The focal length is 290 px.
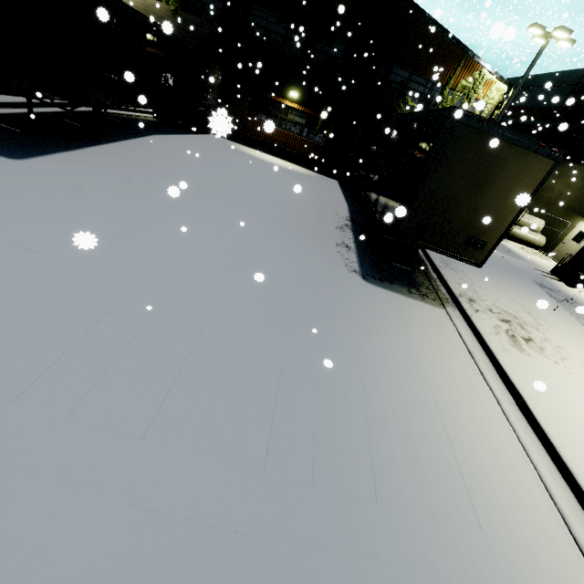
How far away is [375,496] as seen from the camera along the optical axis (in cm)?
353

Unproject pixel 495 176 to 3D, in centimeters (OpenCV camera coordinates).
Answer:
(447, -254, 643)

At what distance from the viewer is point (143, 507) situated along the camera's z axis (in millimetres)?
2756

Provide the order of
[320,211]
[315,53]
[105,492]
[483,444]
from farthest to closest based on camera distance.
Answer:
[315,53] > [320,211] > [483,444] > [105,492]

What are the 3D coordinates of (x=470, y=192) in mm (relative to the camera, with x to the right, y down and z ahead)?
(4057, -2252, 6641)

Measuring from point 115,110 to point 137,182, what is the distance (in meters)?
9.46

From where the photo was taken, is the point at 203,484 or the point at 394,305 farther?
the point at 394,305

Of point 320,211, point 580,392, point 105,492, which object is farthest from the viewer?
point 320,211

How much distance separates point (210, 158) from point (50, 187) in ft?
23.9

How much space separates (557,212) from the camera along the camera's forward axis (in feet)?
64.7

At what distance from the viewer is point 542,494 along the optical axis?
14.2ft

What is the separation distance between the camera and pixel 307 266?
764cm

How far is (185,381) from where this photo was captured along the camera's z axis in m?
3.94

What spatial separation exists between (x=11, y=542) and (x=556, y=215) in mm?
27465

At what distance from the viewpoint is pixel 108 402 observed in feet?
11.1

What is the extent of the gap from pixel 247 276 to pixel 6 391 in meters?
4.12

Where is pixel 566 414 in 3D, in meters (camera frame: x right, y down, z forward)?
(5.27, 2.36, 5.62)

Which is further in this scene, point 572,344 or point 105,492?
point 572,344

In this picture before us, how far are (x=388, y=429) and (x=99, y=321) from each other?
14.9 ft

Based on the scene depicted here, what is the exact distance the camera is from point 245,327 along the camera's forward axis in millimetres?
5117

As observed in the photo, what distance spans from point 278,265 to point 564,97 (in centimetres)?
2965

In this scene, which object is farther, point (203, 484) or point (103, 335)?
point (103, 335)

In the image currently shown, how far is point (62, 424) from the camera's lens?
309 cm
